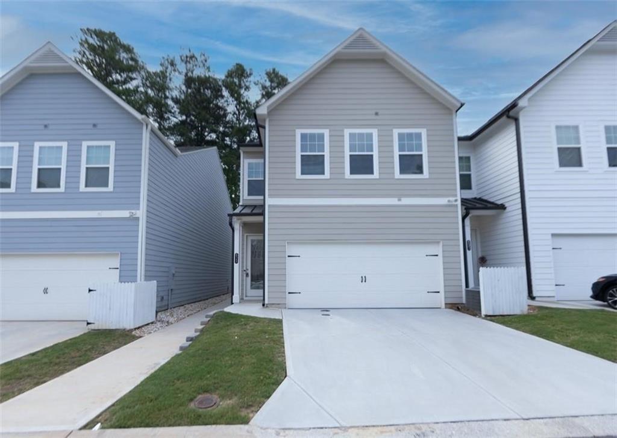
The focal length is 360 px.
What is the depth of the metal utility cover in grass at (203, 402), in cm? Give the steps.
Opposite edges: (192, 401), (218, 401)
Actual size ≈ 30.3 cm
Size in pixels = 218 - 192 = 26 px
Depth = focal length * actual size / size in pixels = 360 * 30.3 / 26 = 419.5 cm
